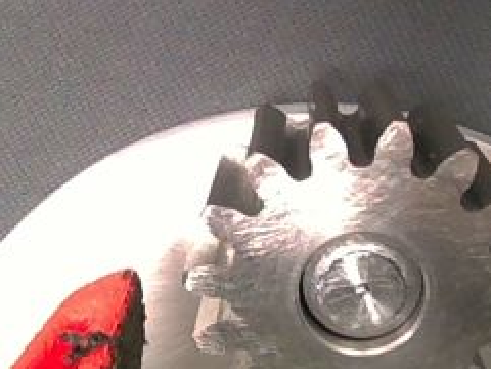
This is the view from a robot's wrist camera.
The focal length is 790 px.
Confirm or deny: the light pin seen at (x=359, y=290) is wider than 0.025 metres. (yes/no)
No.
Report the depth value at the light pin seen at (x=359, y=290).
3.6 inches.
